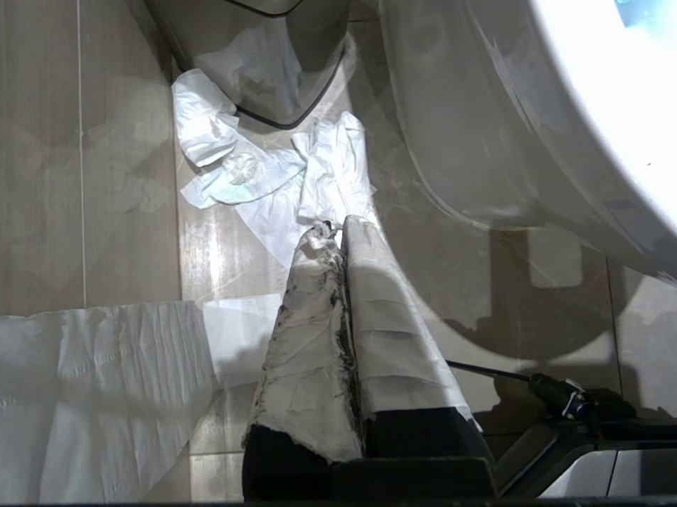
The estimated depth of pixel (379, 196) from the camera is 683 millimeters.
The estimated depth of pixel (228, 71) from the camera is 600 millimeters.
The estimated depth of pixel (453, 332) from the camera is 670 millimeters.
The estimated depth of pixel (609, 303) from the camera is 690 millimeters.
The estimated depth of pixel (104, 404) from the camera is 190 millimeters.
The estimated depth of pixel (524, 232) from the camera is 692 millimeters.
